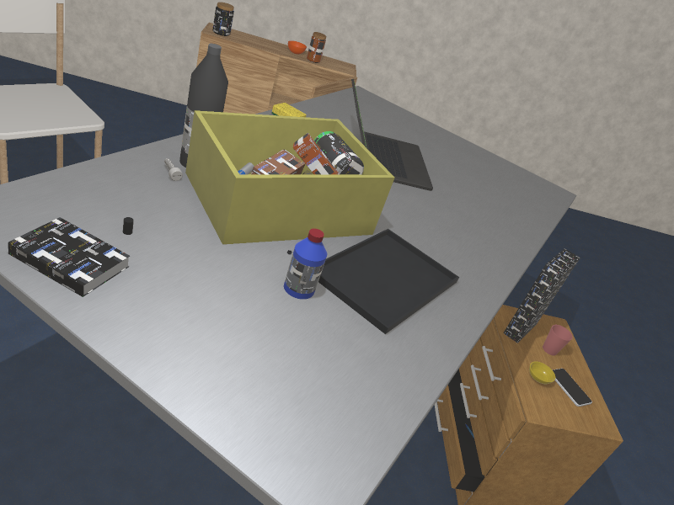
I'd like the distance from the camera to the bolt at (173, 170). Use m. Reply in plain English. Depth: 1.37 m.
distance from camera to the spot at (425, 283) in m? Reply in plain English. About 1.33 m from the camera.
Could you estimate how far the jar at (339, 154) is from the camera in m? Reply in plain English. Depth: 1.39 m.
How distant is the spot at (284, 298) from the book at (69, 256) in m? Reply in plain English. About 0.41 m apart.
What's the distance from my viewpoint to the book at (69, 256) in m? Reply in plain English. That's 1.03 m.
